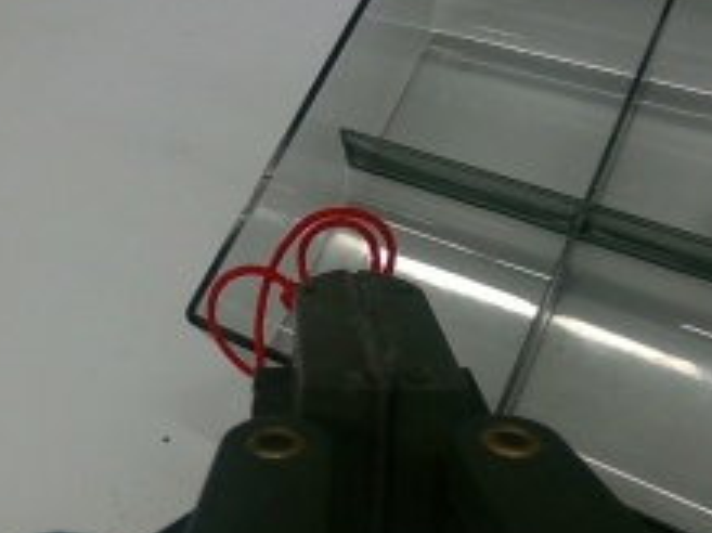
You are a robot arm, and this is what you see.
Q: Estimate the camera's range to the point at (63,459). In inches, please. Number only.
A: 6.9
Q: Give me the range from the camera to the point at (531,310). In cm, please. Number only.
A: 17.2
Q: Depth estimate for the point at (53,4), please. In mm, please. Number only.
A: 246
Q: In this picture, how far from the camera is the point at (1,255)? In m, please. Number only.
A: 0.205
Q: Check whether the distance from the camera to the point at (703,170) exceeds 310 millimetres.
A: No.
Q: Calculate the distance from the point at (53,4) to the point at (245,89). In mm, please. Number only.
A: 89
